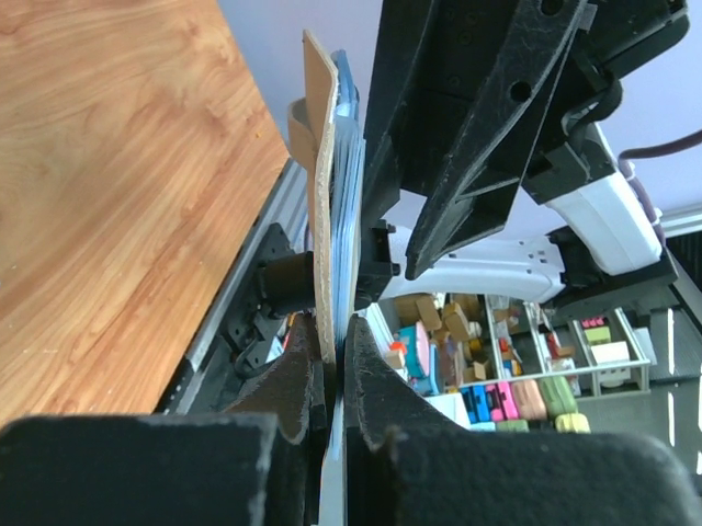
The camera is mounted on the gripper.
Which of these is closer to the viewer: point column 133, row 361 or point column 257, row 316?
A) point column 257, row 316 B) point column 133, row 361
B)

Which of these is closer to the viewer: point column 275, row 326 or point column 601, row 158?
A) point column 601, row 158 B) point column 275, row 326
A)

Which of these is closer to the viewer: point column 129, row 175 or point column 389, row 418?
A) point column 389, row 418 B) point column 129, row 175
A)

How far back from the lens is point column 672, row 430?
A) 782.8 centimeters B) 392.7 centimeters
B)

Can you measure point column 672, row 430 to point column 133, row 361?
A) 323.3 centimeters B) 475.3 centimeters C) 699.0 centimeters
B)

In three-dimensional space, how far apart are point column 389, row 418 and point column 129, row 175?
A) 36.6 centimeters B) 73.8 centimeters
A)

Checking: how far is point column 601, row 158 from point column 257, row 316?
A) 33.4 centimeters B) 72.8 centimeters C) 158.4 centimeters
A)

